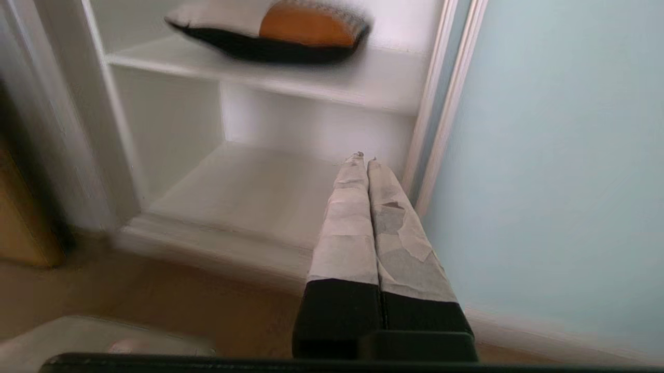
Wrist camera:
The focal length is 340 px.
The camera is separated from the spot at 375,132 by 1.115 meters.
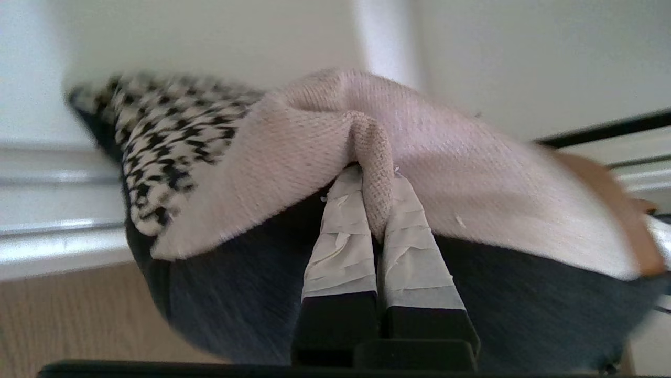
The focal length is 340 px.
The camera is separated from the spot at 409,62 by 0.646 meters.
